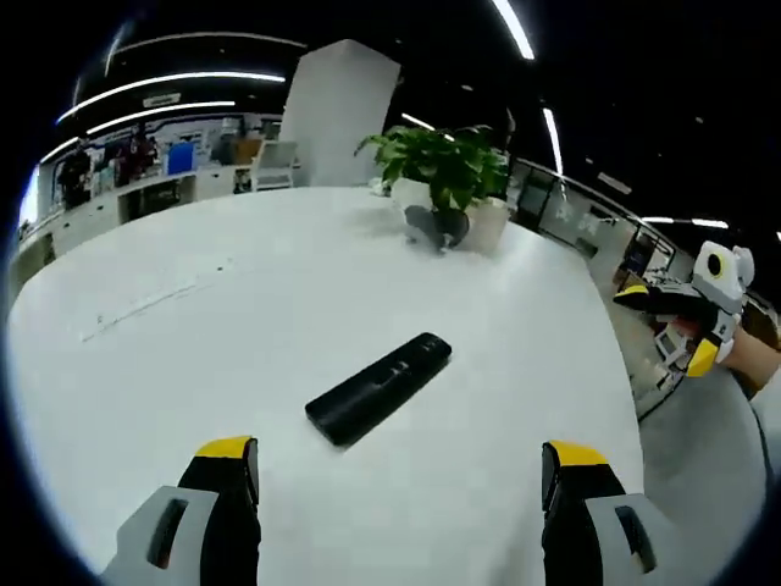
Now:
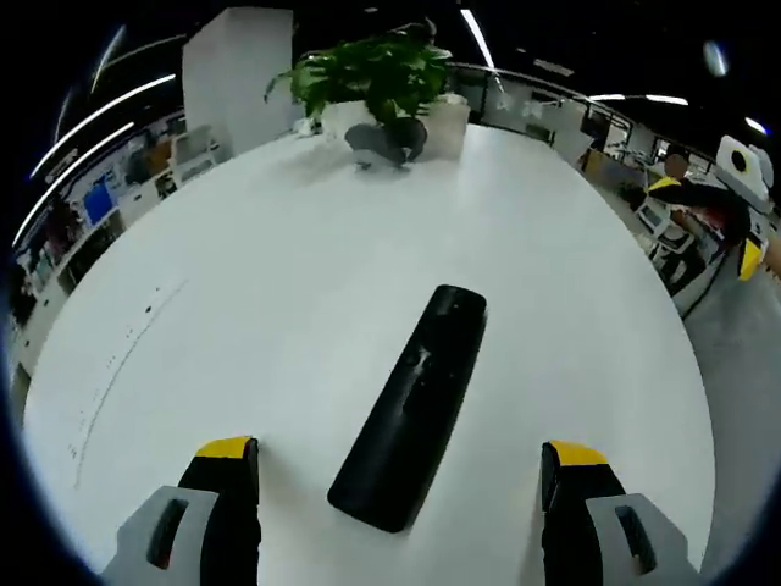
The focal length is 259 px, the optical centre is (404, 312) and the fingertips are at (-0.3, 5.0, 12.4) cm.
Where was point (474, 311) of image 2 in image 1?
[441, 353]
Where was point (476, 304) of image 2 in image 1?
[445, 350]
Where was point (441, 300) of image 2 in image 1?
[424, 340]
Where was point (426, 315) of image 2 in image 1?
[411, 343]
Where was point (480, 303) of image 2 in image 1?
[447, 350]
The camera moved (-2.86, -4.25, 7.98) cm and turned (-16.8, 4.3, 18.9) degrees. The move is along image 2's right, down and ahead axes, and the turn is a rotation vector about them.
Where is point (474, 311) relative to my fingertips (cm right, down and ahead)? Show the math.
Match in image 1: (441, 353)
Lens distortion: small
Corrected for the turn = (441, 353) rotated by (16.8, -4.3, -18.9) degrees = (420, 267)
Disparity in x = 420 - 474 = -54 px
Pixels from centre = 420 - 404 = 16 px
Depth = (focal length * move right - pixels from centre * move ahead) / disparity = (259 * (-2.86) - 16 * 7.98) / (-54) = (-740.74 - 127.68) / (-54) = -868.42 / (-54) = 16.1 cm
Right of the camera: about 4.5 cm
Down from the camera: about 0.0 cm
From the fingertips = (right, down, depth) - fingertips = (4.5, 0.0, 16.1) - (-0.3, 5.0, 12.4) = (4.8, -5.0, 3.7) cm
Would the fingertips close on that exact spot? no
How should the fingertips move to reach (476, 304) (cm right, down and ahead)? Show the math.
Match in image 1: (445, 350)
Lens distortion: small
Corrected for the turn = (445, 350) rotated by (16.8, -4.3, -18.9) degrees = (423, 263)
Disparity in x = 423 - 476 = -53 px
Pixels from centre = 423 - 404 = 19 px
Depth = (focal length * move right - pixels from centre * move ahead) / disparity = (259 * (-2.86) - 19 * 7.98) / (-53) = (-740.74 - 151.62) / (-53) = -892.36 / (-53) = 16.8 cm
Right of the camera = (x - centre x) * depth / focal length = (476 - 404) * 16.8 / 259 = 4.7 cm
Down from the camera = (y - centre y) * depth / focal length = (304 - 312) * 16.8 / 259 = -0.5 cm
From the fingertips = (right, down, depth) - fingertips = (4.7, -0.5, 16.8) - (-0.3, 5.0, 12.4) = (5.0, -5.5, 4.4) cm
Would the fingertips close on that exact spot? no
